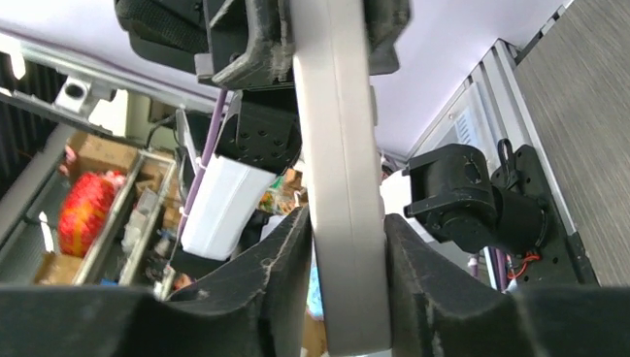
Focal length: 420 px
From the camera's point of view, is pixel (451, 188) or pixel (50, 270) farther away? -> pixel (50, 270)
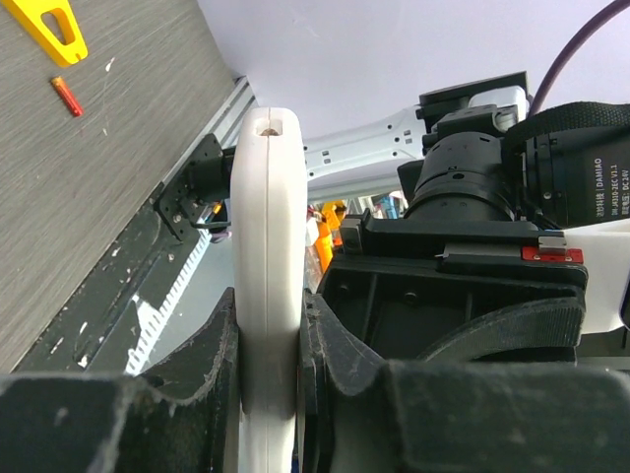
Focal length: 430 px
From the camera's point of view, is pixel (538, 295) or pixel (186, 90) farther away? -> pixel (186, 90)
